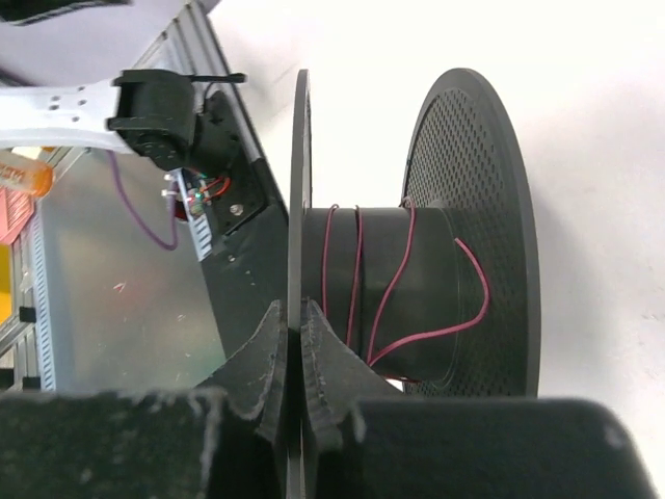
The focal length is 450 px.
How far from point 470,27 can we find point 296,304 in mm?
384

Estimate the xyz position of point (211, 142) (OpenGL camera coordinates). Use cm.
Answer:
(-13.5, 11.9, -49.2)

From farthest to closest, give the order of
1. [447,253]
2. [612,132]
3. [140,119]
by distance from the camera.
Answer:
[140,119]
[612,132]
[447,253]

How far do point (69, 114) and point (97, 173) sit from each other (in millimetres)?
308

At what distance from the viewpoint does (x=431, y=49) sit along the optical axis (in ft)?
1.403

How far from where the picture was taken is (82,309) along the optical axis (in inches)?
25.16

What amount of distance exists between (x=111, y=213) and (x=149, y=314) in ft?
0.650

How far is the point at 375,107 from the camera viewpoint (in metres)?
0.446

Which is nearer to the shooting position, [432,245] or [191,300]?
[432,245]

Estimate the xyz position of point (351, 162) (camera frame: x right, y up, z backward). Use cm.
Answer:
(1.8, 8.5, -44.5)

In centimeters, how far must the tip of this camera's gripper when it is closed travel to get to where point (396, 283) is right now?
6.2

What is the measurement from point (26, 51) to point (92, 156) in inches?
6.91

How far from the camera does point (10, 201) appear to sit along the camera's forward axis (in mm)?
831

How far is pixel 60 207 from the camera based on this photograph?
29.39 inches

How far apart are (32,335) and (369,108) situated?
651 mm

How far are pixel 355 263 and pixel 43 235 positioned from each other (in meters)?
0.770

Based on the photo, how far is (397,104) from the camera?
1.421 ft

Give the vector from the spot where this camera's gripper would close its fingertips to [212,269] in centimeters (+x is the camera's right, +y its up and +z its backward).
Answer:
(-12.8, -0.4, -36.3)

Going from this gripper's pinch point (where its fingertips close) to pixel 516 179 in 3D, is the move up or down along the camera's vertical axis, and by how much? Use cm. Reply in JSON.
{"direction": "up", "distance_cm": 4.1}

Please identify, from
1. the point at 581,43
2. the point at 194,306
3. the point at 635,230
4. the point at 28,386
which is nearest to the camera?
the point at 635,230

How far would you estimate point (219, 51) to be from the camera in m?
0.603

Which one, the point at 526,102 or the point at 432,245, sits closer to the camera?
the point at 432,245

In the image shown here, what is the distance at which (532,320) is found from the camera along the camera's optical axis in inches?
5.58

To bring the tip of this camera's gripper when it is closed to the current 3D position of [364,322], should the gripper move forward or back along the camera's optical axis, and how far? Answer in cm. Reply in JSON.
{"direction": "forward", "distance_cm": 4.6}

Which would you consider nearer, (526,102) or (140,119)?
(526,102)

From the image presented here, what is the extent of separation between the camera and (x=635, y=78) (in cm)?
33.4

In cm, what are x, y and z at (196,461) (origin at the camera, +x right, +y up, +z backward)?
(-0.9, -1.4, -2.9)
